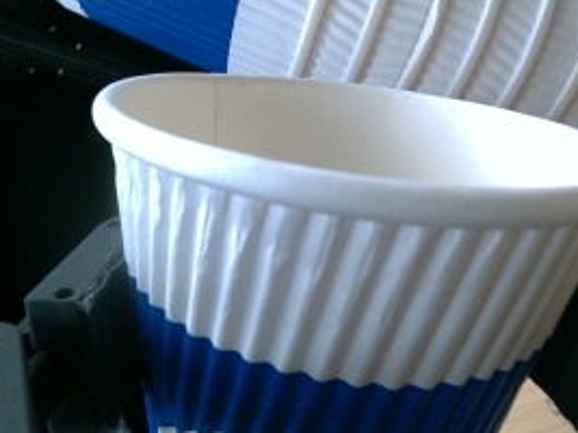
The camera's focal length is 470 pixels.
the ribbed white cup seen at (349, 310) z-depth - 2.1 in
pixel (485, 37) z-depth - 5.2 in
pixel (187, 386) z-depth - 2.5 in
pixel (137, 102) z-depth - 3.2 in
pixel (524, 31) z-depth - 5.2 in
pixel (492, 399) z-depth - 2.5 in
